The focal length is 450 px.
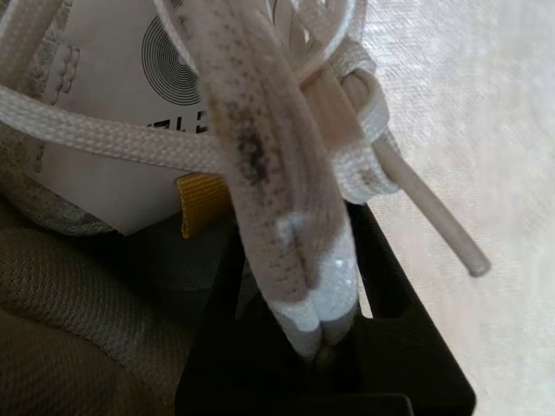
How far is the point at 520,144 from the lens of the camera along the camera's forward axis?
0.207 metres

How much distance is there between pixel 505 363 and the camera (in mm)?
257

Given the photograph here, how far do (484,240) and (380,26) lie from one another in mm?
116

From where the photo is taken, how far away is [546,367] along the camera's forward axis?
0.260 metres

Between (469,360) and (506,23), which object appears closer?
(506,23)

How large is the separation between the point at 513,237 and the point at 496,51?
0.300 feet

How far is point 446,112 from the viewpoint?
7.83 inches

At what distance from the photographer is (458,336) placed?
0.246 meters

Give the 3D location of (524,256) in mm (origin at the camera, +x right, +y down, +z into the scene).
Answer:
(125, 24, 230)

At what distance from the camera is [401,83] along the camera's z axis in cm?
19.2

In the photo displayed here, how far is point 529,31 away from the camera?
18.9cm

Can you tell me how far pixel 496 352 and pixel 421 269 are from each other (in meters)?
0.074

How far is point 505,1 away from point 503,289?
141 millimetres

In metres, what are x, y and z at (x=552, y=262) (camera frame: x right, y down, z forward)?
(0.141, 0.028, 0.233)

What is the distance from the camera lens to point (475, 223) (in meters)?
0.221
